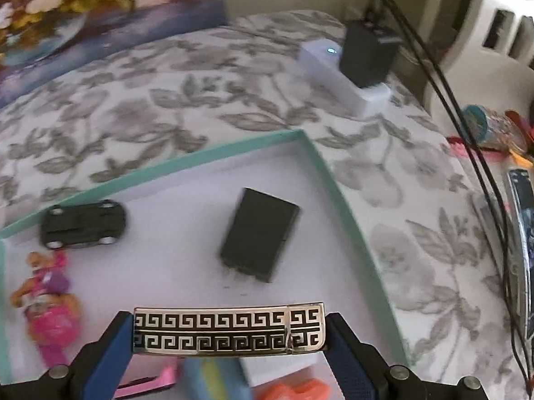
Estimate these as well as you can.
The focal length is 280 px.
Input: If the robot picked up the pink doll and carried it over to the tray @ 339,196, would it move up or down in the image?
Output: Up
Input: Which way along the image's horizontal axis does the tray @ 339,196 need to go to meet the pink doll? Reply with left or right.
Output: Left
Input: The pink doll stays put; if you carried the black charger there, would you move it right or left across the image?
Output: Left
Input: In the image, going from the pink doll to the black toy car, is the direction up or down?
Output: Up
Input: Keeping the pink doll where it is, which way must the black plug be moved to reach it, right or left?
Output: Left
